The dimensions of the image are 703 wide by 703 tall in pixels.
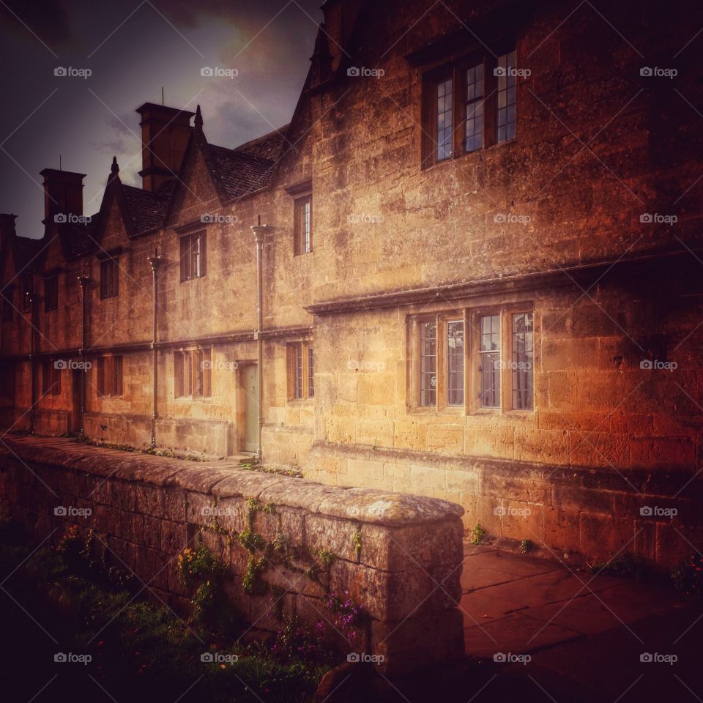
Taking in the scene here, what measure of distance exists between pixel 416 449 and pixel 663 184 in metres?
4.47

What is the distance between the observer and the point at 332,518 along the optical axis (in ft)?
13.8

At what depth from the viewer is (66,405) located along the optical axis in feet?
75.7

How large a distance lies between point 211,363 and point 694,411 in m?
12.0

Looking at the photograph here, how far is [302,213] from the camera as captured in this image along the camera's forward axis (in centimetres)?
1391

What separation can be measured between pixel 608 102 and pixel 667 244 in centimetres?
172

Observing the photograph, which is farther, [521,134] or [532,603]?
[521,134]

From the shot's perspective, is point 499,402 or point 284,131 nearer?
point 499,402

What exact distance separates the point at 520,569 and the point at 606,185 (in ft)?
13.6

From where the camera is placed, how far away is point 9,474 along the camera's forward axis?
28.7 ft

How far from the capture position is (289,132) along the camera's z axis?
14562 millimetres

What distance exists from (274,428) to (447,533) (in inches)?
404

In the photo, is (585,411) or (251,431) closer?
(585,411)

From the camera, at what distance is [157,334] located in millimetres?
18141

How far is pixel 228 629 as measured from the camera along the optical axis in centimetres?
479

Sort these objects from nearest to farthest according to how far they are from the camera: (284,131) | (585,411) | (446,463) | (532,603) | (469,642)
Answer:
(469,642)
(532,603)
(585,411)
(446,463)
(284,131)

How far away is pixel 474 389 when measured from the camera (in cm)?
848

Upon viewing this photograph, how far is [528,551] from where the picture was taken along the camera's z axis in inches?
289

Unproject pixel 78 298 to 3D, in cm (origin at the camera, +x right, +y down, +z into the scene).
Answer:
(-939, -183, 2261)

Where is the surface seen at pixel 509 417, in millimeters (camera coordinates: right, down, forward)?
(1898, 797, 7898)

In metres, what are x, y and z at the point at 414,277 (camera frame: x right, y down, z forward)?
(0.86, -1.01, 9.05)

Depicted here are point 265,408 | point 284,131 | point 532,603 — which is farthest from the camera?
point 284,131

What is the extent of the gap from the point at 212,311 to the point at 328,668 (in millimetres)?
12879
